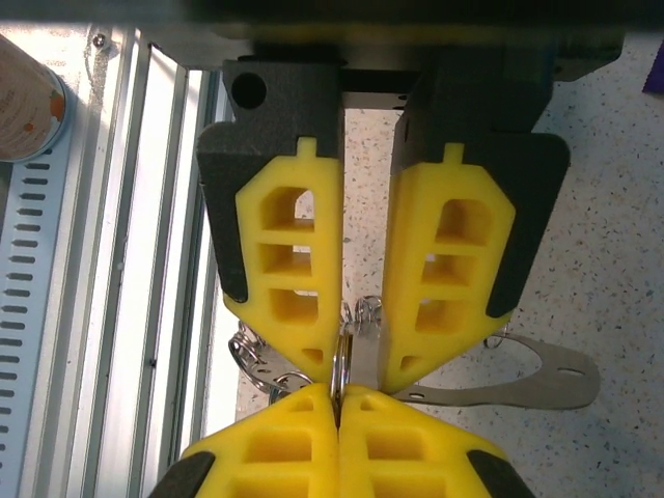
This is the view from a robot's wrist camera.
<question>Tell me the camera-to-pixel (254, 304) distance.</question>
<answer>about 91mm</answer>
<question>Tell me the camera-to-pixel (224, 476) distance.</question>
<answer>about 57mm</answer>
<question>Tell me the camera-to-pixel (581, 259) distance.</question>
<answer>about 256mm</answer>
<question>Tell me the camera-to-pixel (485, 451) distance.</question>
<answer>about 62mm</answer>
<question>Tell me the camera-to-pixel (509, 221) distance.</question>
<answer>about 78mm</answer>
